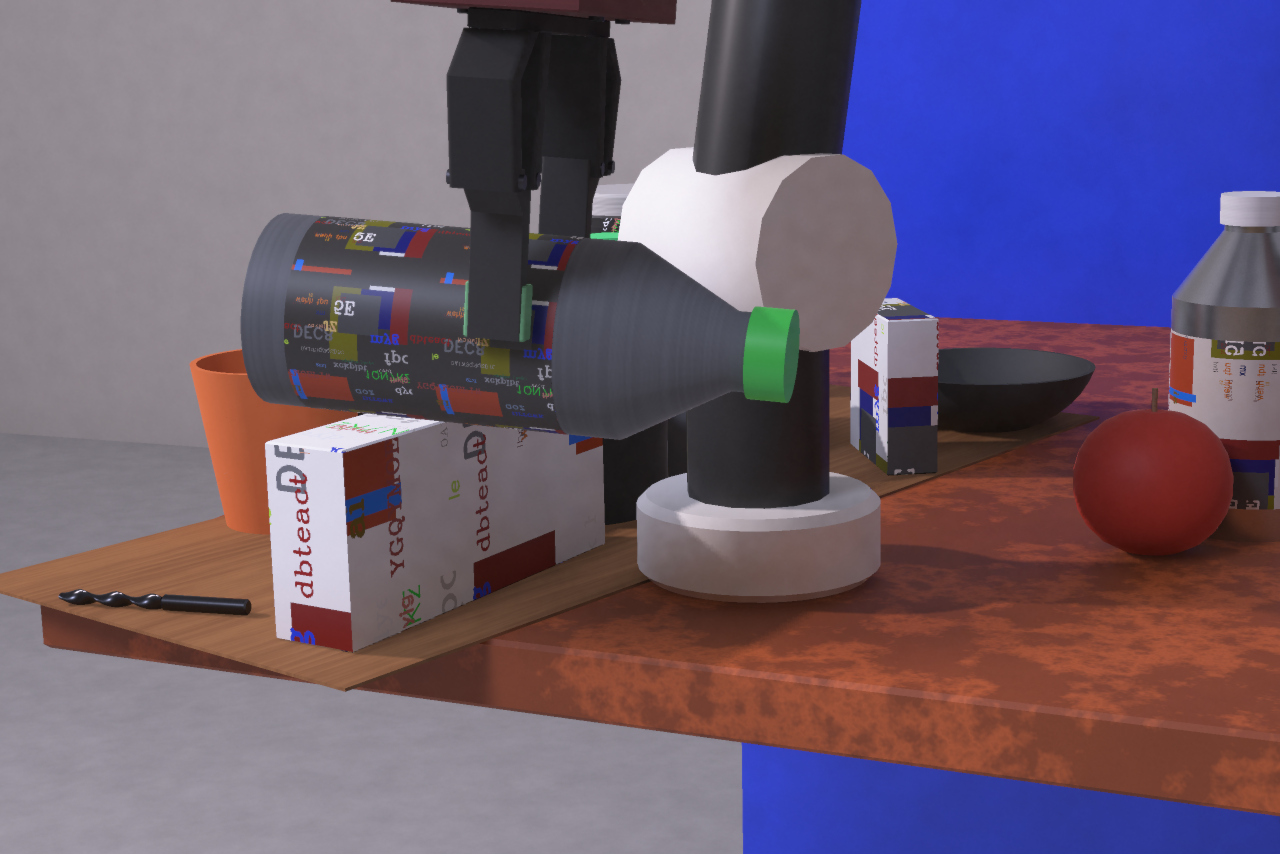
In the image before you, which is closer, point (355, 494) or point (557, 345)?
point (557, 345)

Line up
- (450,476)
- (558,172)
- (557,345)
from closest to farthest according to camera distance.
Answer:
(557,345), (558,172), (450,476)

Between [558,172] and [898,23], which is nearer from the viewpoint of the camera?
[558,172]

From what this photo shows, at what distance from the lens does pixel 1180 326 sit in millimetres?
906

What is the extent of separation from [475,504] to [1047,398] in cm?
40.8

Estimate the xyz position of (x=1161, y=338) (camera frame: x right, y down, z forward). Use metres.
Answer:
(0.374, -0.063, 1.443)

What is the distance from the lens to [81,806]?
2.591 m

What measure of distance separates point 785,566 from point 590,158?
0.682 ft

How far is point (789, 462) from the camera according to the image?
82.7 cm

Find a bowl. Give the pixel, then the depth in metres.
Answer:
(1006,399), 1.099 metres

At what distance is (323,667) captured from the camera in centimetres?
74.9

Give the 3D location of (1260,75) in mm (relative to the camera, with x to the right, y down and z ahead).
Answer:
(441, -250, 1431)

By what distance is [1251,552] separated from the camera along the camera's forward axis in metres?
0.882

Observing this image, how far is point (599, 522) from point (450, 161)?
1.095ft

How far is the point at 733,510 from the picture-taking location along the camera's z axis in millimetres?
827

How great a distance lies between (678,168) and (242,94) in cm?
385.4

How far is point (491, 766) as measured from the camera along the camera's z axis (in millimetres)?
2699

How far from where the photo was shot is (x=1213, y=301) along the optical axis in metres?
0.887
